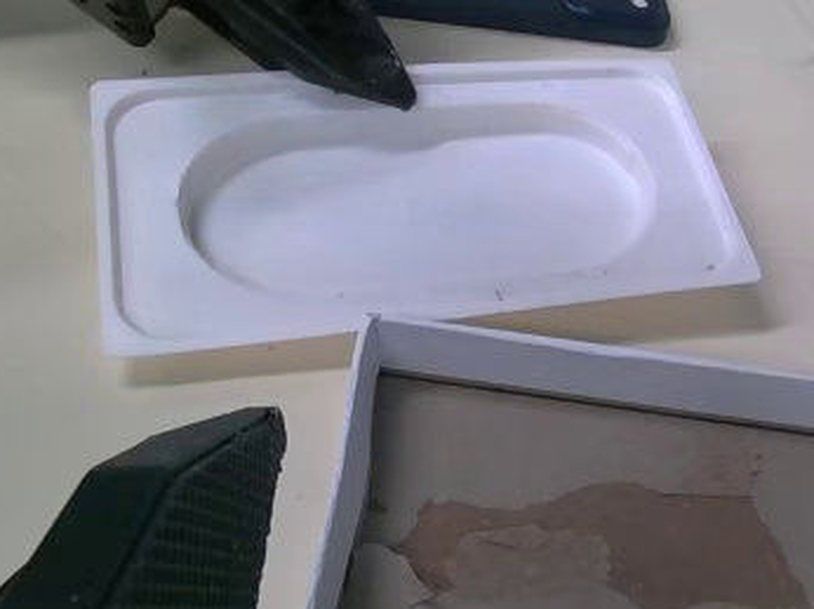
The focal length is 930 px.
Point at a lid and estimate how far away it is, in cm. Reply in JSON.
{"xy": [274, 210], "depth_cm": 26.6}
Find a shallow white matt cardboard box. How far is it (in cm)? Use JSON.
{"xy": [455, 353], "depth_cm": 23.5}
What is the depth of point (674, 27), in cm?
36.1
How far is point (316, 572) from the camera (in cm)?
19.0
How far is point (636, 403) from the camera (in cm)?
24.2
